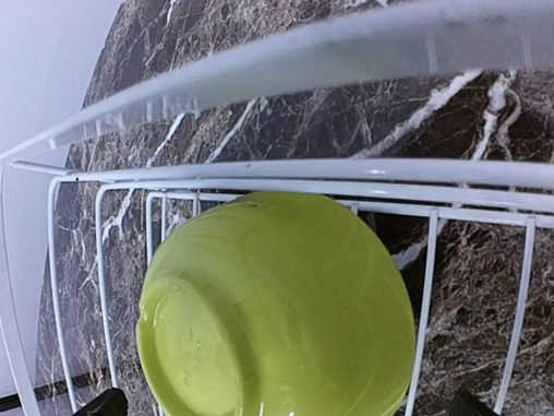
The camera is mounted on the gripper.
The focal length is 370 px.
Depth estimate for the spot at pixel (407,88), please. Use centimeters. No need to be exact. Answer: 14
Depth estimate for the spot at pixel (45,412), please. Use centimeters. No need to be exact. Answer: 68
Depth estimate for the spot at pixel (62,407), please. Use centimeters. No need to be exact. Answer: 53
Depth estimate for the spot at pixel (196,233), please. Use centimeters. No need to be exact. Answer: 11
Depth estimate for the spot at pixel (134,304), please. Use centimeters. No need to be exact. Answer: 28
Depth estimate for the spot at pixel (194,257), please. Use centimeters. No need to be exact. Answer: 11
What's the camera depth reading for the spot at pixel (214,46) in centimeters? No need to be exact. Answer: 21
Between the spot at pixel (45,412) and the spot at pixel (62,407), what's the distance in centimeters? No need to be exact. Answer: 26
